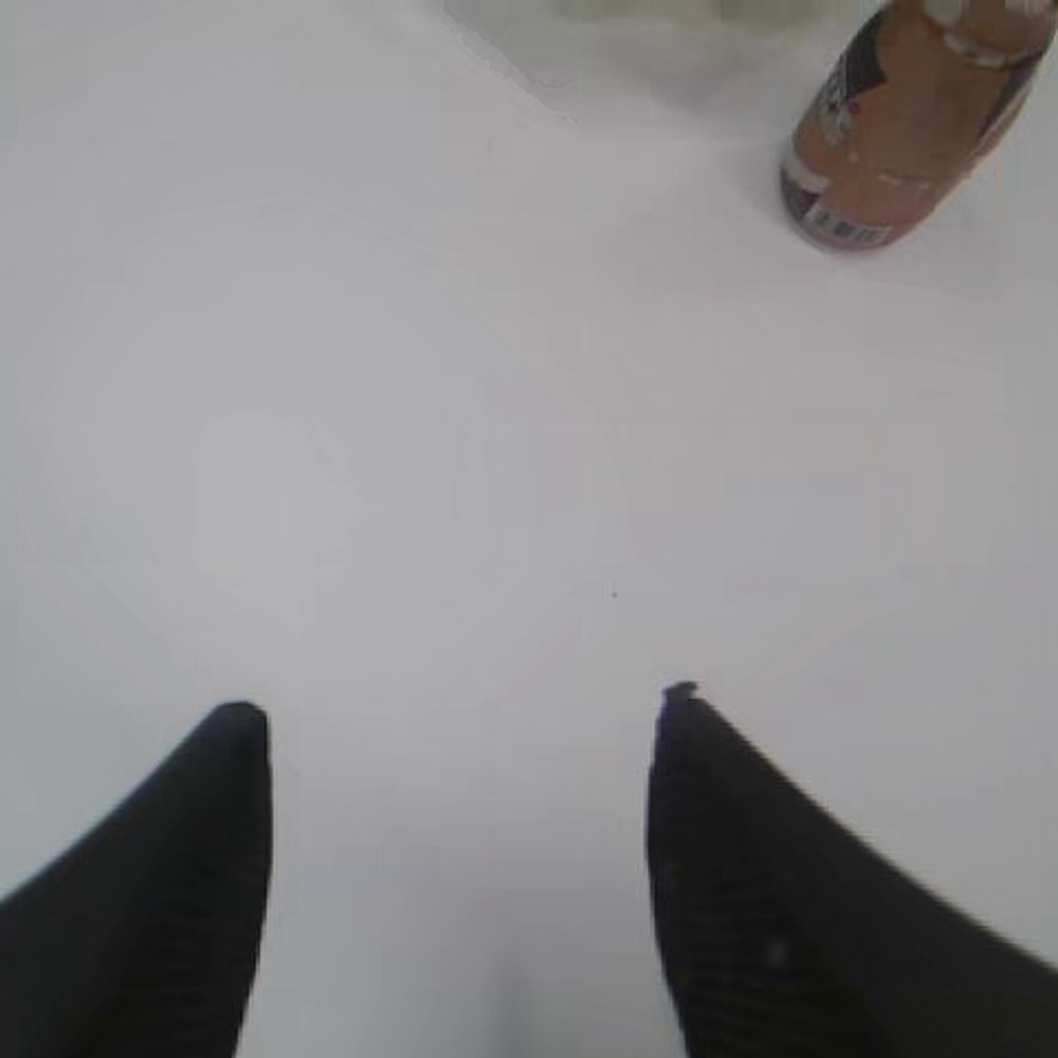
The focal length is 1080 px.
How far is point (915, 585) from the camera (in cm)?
38.4
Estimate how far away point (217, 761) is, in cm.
10.2
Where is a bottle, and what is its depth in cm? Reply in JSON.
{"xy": [922, 98], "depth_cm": 32.4}
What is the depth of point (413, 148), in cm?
41.4
